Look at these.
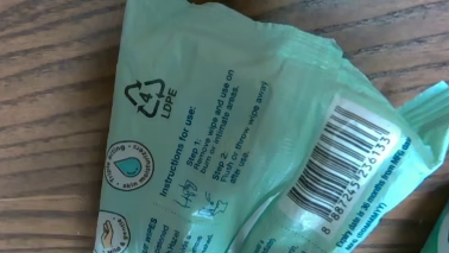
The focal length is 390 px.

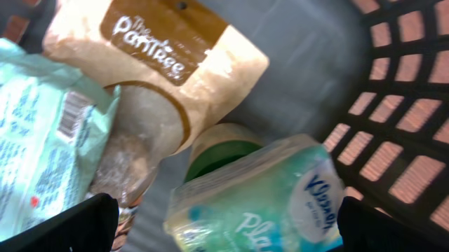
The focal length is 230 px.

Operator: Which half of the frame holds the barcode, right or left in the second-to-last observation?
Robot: right
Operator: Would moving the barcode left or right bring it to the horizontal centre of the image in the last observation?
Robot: right
